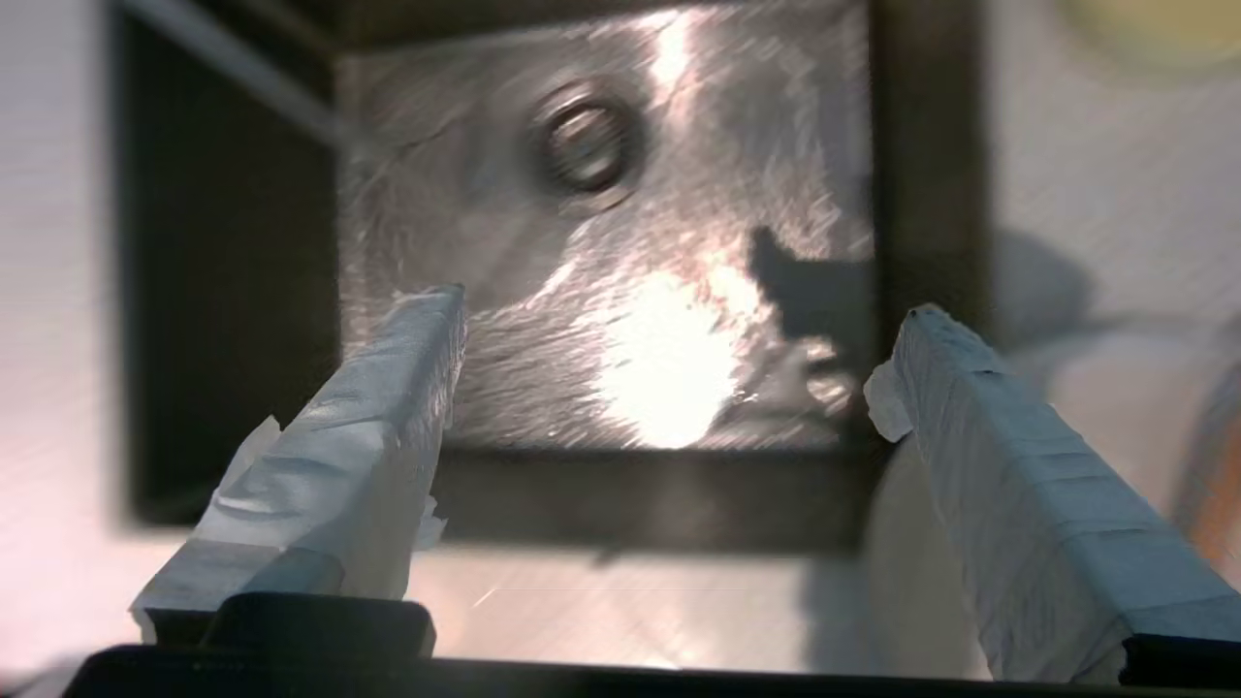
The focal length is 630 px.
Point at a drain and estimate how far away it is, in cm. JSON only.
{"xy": [588, 124], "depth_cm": 56.2}
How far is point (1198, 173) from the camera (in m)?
0.277
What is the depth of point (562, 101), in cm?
56.7
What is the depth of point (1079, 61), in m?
0.286
